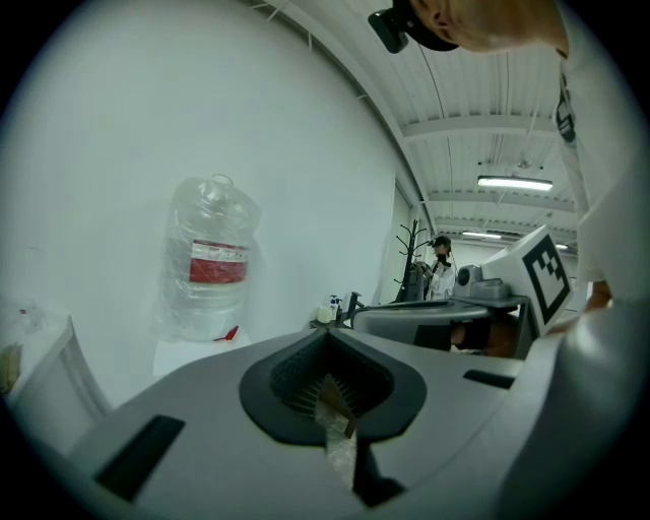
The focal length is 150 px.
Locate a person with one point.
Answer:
(442, 265)

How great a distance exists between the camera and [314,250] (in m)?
0.882

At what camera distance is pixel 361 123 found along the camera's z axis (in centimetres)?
107.8

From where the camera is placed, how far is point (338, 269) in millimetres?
1069

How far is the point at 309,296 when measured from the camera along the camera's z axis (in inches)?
35.33

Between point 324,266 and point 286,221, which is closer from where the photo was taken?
point 286,221

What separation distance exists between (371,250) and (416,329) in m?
1.360

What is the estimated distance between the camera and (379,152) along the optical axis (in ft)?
4.430

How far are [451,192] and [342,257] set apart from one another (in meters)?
3.060

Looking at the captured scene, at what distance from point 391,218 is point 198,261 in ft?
6.023

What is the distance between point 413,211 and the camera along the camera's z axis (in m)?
2.929

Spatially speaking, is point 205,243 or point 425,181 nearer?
point 205,243

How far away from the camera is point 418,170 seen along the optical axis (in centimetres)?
201.4

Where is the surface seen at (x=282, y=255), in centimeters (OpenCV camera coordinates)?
(-21.0, -1.6, 73.3)

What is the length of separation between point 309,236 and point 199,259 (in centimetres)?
59.8

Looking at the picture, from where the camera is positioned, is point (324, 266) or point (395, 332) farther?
point (324, 266)

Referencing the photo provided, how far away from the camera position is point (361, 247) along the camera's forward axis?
1.260 metres

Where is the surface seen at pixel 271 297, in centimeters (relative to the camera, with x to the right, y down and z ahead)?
(-26.4, 18.8, 71.4)
